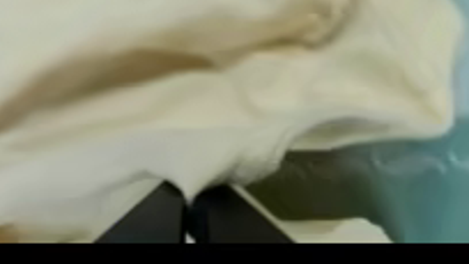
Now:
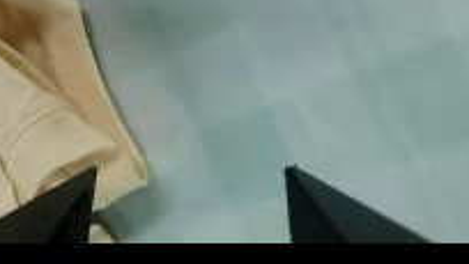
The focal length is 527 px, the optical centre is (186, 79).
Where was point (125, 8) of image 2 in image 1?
out of view
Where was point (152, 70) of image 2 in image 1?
out of view
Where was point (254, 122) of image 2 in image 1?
out of view
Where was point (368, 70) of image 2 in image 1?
out of view
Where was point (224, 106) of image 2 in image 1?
out of view
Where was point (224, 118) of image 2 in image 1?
out of view
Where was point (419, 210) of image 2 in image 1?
out of view
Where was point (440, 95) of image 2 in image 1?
out of view
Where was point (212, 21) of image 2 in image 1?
out of view
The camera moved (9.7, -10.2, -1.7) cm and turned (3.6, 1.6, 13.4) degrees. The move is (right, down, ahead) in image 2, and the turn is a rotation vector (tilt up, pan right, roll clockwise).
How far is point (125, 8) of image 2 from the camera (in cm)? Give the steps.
In image 1: out of view, so can't triangulate
Depth by eye ~ 27.0 cm
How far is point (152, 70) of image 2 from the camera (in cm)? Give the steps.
In image 1: out of view, so can't triangulate
Depth by eye ~ 26.5 cm
